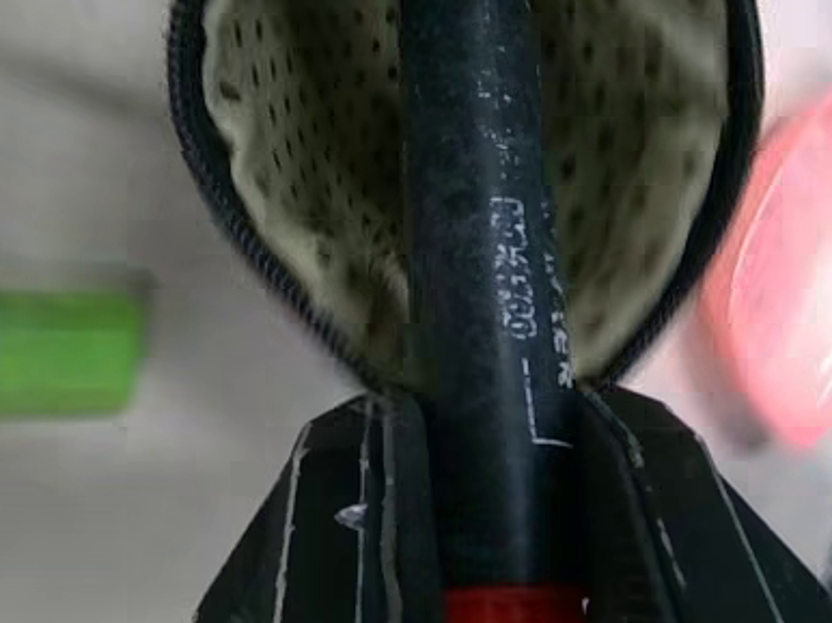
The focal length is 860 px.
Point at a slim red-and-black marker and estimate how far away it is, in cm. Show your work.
Location: (481, 246)
Edges: (410, 238), (552, 223)
Apparent size = √((552 - 410)² + (238 - 223)²) = 143 px
Physical size ≈ 1.7 cm
Distance from the camera = focal length × physical size / apparent size = 860 × 1.7 / 143 = 10.2 cm
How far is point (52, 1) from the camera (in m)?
0.174
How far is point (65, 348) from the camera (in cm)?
18.0
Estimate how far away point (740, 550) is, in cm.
6.7
